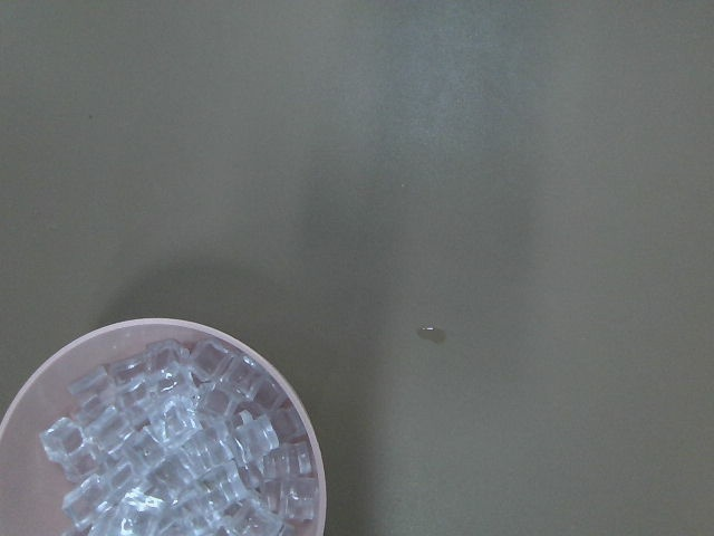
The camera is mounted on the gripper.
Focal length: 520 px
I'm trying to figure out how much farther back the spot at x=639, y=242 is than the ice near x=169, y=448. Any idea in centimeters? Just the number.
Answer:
5.5
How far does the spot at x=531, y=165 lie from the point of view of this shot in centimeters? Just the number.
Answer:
39.6
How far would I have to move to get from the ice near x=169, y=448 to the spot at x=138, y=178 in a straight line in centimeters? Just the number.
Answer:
21.3
